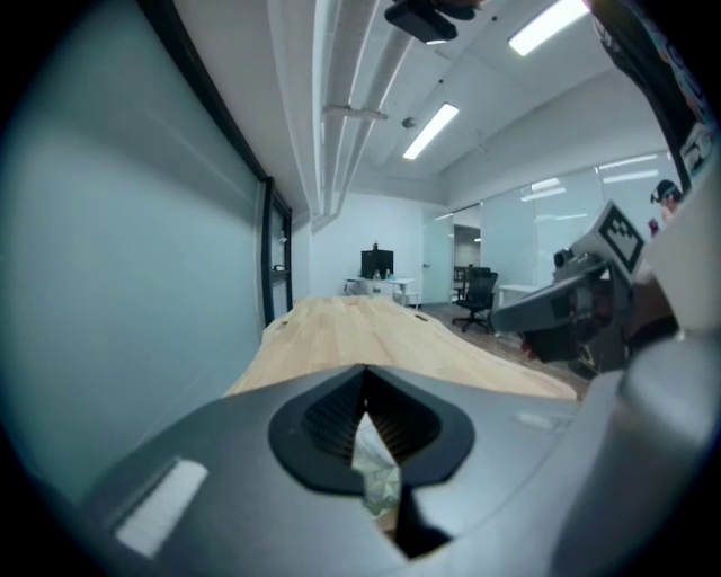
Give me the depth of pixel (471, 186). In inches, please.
123.5
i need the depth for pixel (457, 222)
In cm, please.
404.6
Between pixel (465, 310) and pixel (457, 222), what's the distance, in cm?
229.6
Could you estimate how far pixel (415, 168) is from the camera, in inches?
145.6
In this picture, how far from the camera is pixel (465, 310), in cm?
362.1
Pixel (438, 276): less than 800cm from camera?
Yes
